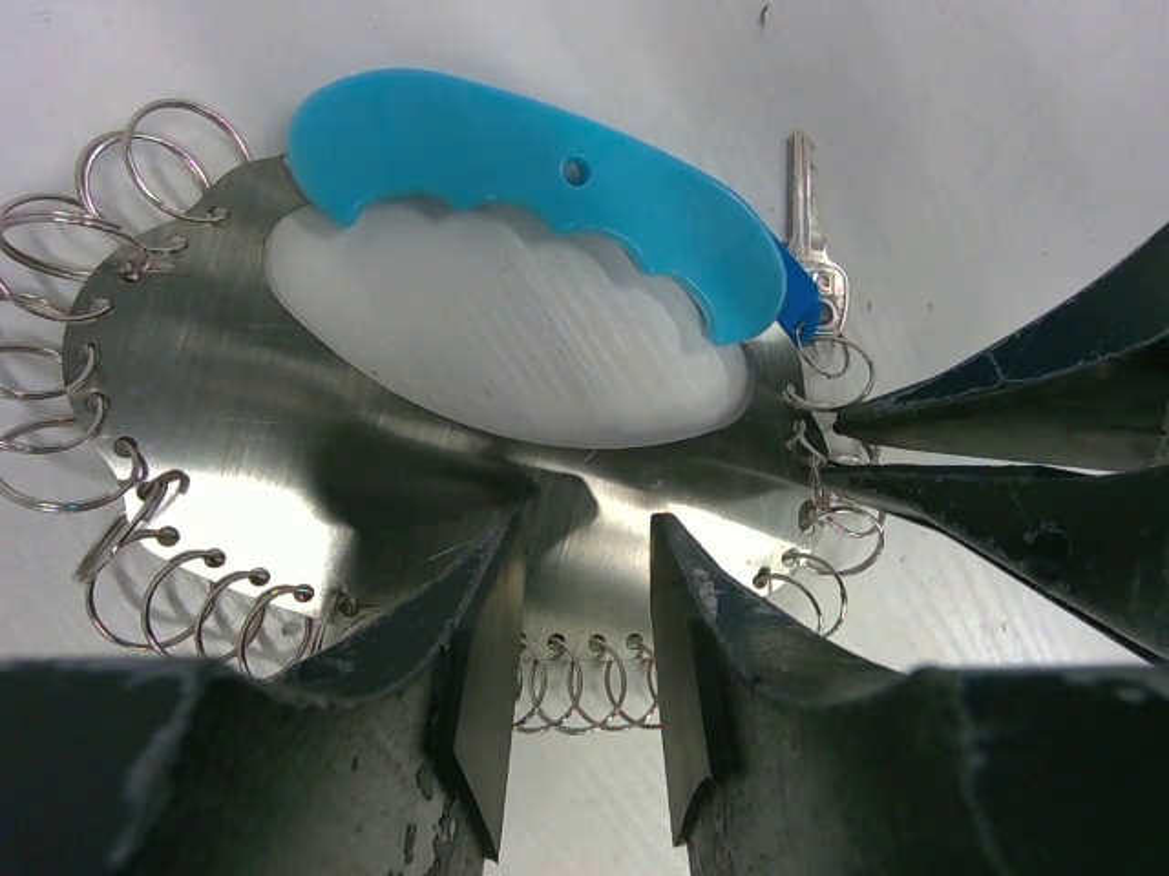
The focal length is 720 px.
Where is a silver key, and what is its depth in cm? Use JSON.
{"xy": [806, 241], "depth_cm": 18.4}
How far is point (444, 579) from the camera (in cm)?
10.6
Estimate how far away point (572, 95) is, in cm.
16.4
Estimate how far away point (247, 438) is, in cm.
14.6
